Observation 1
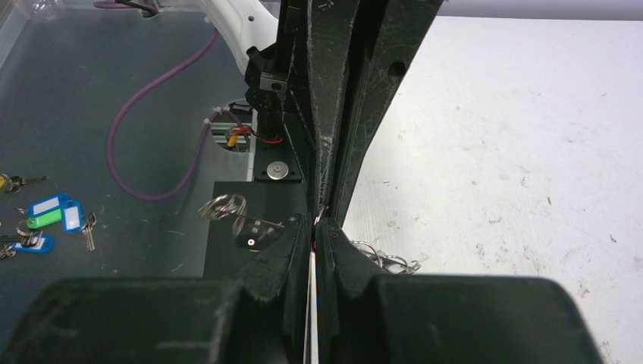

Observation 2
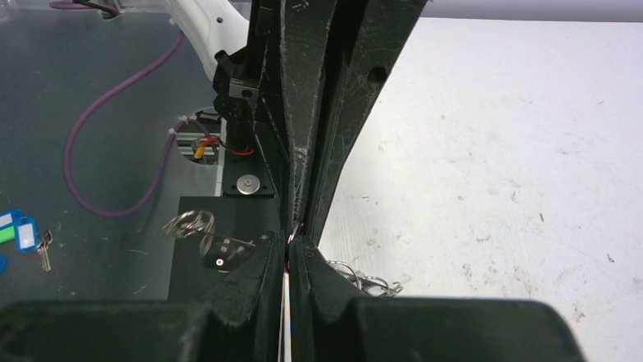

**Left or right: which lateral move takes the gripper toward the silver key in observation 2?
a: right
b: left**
b

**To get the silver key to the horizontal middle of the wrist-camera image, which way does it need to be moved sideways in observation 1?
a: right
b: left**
a

